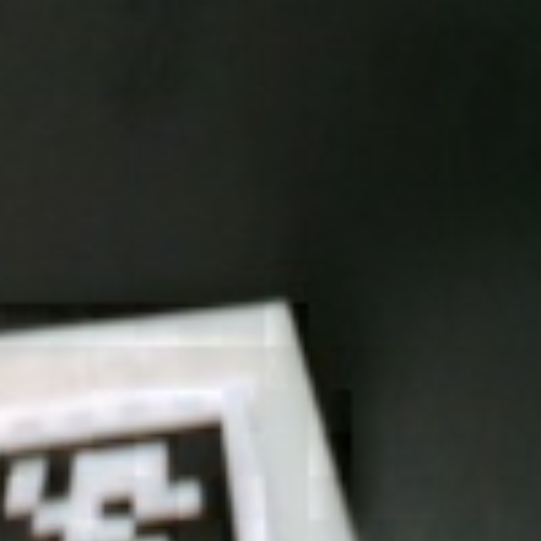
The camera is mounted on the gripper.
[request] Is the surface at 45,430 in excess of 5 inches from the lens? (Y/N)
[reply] N
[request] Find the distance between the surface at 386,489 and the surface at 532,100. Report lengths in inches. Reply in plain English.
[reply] About 1.1 inches apart.
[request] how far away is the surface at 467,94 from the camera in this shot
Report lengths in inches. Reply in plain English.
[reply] Maybe 3.6 inches.
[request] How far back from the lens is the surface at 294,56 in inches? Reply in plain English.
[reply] Roughly 3.5 inches.
